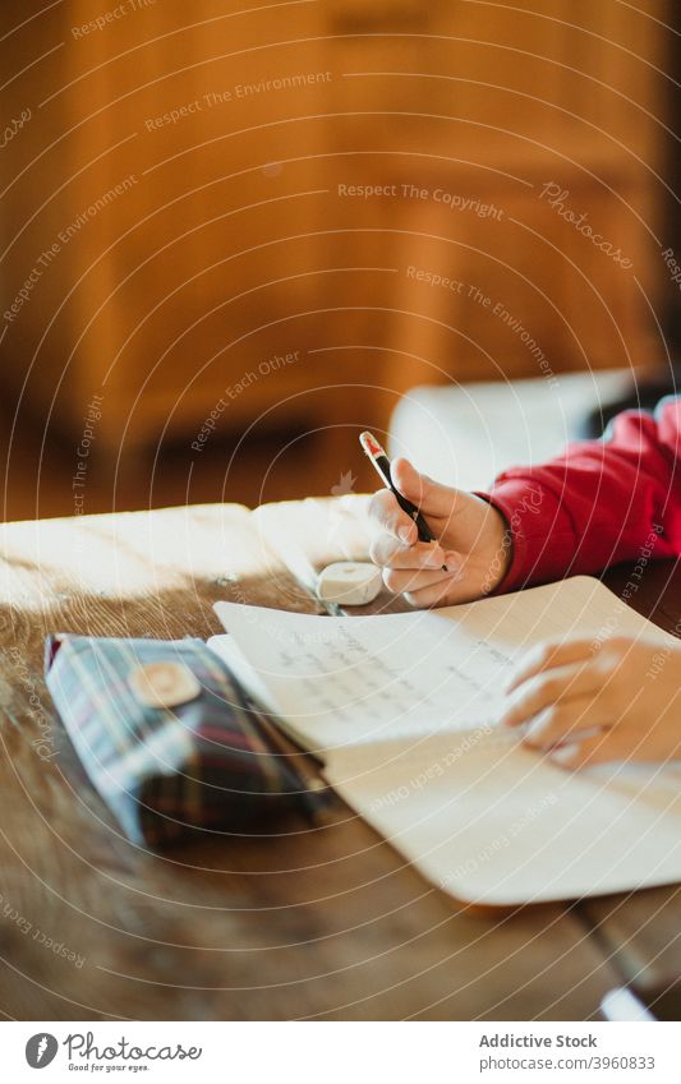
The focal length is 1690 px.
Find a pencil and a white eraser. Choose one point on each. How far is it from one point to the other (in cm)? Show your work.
Pencil: pixel (387, 479), depth ~ 98.9 cm
White eraser: pixel (349, 582), depth ~ 96.6 cm
Difference in the image plane ~ 6.4 cm
Depth difference = 98.9 - 96.6 = 2.3 cm
Straight-line distance = sqrt(difference in the image plane**2 + depth difference**2) = sqrt(6.4**2 + 2.3**2) = 6.8 cm
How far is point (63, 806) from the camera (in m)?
0.764
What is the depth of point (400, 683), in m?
0.852
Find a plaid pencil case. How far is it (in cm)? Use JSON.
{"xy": [173, 738], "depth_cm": 77.1}
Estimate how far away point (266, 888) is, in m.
0.718
